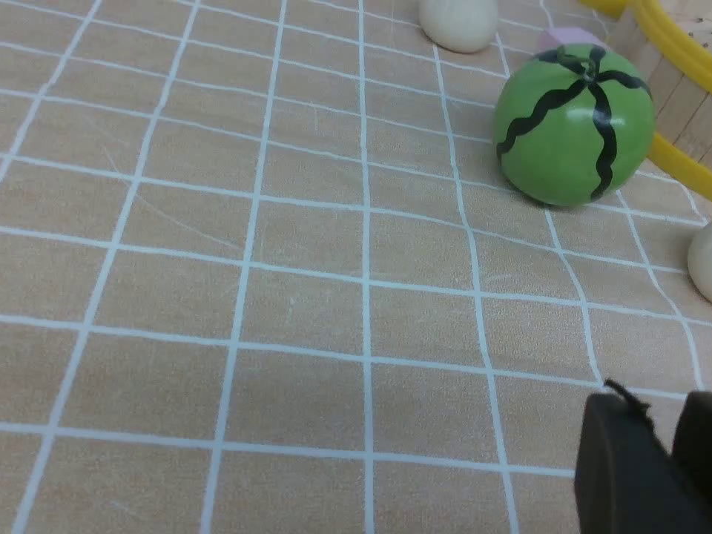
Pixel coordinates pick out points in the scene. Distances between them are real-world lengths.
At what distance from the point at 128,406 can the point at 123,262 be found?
0.204 feet

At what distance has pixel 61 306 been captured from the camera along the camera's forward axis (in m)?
0.239

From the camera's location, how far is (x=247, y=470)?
0.213m

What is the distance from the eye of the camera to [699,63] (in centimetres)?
37.0

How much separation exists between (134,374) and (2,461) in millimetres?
45

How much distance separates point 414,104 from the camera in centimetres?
38.4

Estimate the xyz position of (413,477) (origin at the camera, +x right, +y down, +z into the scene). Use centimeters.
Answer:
(1.9, 7.1, 22.3)

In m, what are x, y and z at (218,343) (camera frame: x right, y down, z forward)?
(-0.049, 0.027, 0.242)

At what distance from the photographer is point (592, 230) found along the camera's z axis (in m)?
0.340

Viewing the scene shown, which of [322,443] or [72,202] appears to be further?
[72,202]

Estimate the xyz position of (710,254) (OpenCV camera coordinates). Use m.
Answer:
(0.166, -0.006, 0.307)

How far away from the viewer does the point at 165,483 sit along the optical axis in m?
0.205

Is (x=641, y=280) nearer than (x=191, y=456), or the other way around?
(x=191, y=456)

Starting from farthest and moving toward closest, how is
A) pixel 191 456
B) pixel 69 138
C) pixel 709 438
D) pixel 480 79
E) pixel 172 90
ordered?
pixel 480 79
pixel 172 90
pixel 69 138
pixel 191 456
pixel 709 438

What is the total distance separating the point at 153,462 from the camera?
20.9cm

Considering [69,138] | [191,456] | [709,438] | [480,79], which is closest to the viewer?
[709,438]

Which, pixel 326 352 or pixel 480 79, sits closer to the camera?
pixel 326 352

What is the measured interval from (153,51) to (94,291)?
16.6cm

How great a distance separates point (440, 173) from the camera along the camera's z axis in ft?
1.127

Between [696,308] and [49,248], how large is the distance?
28.4 centimetres

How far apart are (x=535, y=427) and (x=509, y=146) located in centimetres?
14.4

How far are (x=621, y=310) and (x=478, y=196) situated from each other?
89 mm

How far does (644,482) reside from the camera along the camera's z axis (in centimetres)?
8.6
